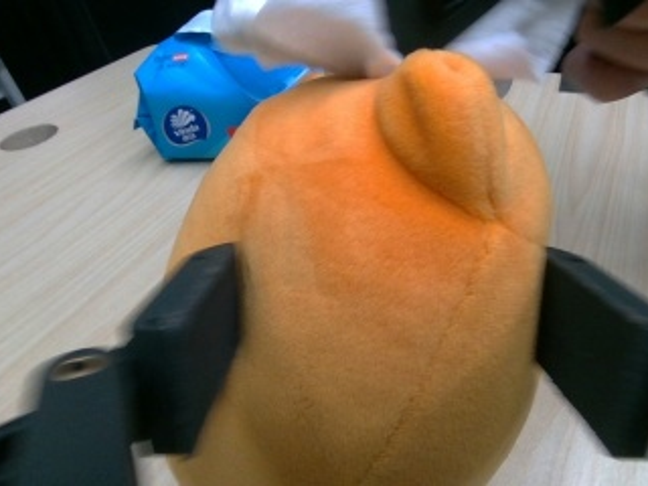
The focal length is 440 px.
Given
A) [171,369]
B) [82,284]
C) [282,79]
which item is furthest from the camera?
[282,79]

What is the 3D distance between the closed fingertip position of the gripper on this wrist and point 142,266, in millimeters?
185

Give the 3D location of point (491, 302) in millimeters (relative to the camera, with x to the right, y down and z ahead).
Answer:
(29, 10, 75)

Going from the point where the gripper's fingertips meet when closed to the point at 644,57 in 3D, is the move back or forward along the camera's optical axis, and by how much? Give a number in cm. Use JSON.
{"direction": "forward", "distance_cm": 3.3}

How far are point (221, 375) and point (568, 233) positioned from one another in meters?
0.218

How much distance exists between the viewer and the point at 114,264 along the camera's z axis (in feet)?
0.851

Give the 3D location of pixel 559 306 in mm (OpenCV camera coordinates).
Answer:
(44, 12, 81)

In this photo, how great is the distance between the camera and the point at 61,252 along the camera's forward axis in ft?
0.900

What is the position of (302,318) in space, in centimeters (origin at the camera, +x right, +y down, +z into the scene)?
(-0.4, 1.3, 7.8)

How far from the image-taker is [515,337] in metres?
0.078

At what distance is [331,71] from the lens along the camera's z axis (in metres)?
0.108

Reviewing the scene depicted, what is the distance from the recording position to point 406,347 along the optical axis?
7.4cm

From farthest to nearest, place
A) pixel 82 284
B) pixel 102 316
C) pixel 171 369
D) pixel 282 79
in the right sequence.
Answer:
1. pixel 282 79
2. pixel 82 284
3. pixel 102 316
4. pixel 171 369

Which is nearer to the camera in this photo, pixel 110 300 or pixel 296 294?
pixel 296 294

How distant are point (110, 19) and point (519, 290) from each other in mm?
1569

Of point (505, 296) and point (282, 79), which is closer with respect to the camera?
point (505, 296)

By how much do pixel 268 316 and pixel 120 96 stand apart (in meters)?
0.462

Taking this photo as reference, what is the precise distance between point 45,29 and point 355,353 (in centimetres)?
207.2

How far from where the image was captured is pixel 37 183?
343mm

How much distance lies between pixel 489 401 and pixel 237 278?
0.169 ft

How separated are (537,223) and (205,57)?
0.281m

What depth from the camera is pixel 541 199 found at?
0.269 ft

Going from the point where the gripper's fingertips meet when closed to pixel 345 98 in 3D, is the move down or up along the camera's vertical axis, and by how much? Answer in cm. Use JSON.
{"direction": "up", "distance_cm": 4.0}

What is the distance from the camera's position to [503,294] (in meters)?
0.076

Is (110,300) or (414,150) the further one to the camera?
(110,300)

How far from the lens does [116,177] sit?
336 millimetres

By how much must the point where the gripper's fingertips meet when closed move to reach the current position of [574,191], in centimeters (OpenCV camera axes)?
(13.7, -3.9, 14.6)
